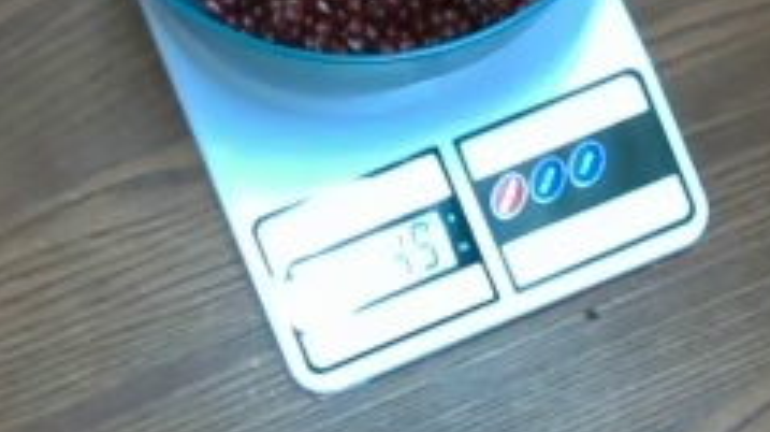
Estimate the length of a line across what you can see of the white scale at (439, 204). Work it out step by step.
True size ≈ 15.1 cm
Edge pixels: (221, 197), (633, 29)
Apparent size = √((633 - 221)² + (197 - 29)²) = 445 px
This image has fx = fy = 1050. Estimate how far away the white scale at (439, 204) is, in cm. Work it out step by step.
Depth = focal length × true size / apparent size = 1050 × 15.1 / 445 = 35.6 cm
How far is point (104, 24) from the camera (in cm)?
38.0
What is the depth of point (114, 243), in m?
0.370
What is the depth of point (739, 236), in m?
0.371
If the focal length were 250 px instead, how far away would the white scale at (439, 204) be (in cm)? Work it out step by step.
Depth = focal length × true size / apparent size = 250 × 15.1 / 445 = 8.5 cm
